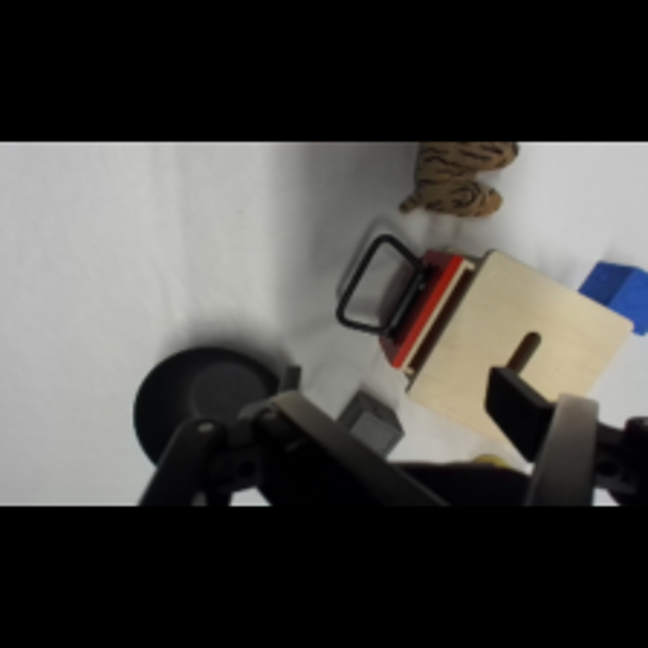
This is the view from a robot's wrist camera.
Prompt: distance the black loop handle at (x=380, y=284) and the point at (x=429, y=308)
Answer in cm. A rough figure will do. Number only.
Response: 10

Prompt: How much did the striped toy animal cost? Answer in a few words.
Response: Can't tell from the photo.

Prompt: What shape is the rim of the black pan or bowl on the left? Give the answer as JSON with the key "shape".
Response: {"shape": "round"}

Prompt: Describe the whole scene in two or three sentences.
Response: A dark gripper reaches in from the bottom of the view over a white surface. On the surface are a round black pan or bowl, a pale wooden box with a red front and a black handle, a grey block, and a blue block. A brown toy animal with dark stripes is partly visible at the top.

